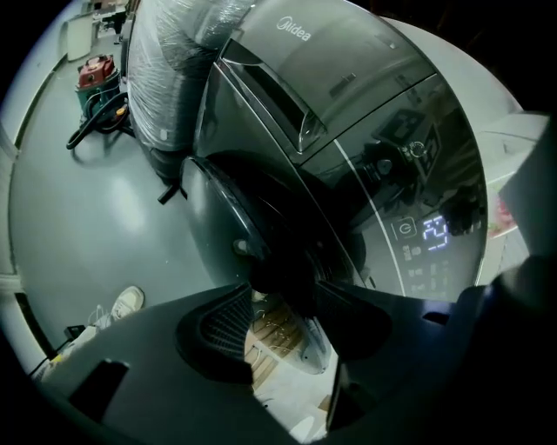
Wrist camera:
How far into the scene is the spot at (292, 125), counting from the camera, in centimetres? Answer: 9.8 centimetres
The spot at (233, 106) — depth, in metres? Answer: 0.121 metres
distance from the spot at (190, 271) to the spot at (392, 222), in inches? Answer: 29.8 inches
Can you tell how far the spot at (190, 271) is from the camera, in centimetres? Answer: 55.4 centimetres
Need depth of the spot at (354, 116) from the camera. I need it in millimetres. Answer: 68 millimetres
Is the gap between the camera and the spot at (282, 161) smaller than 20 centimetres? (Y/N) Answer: Y
